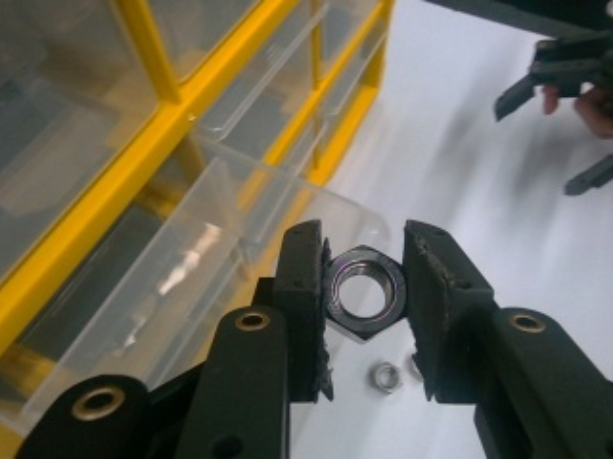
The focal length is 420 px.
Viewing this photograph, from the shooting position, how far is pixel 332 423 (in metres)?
0.304

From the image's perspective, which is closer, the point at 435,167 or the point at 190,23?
the point at 190,23

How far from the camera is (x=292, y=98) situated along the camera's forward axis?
0.266 meters

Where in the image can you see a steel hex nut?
[363,291]

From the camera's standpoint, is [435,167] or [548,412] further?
[435,167]

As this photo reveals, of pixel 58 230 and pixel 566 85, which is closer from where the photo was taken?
pixel 58 230

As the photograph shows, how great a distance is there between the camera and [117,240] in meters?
0.257

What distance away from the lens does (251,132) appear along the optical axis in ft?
0.774

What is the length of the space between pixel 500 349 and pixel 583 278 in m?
0.361

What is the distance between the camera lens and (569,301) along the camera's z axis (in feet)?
1.128

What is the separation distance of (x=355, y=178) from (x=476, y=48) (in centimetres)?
24.8

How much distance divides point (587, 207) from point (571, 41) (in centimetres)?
15.6

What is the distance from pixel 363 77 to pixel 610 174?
0.240 meters

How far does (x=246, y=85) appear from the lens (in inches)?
7.89

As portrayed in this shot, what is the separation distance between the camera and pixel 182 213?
167mm

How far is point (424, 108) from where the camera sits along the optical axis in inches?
17.73

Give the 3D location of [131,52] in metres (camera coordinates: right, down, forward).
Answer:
(-0.059, -0.060, 0.143)

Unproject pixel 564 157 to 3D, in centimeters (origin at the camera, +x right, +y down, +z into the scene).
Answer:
(26.8, -7.5, 41.6)
